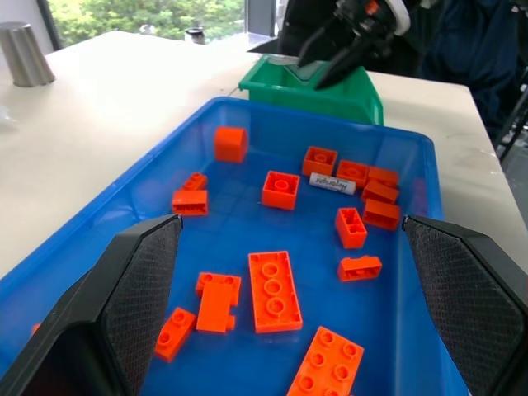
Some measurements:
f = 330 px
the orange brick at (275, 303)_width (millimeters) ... 30
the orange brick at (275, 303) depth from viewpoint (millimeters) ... 220
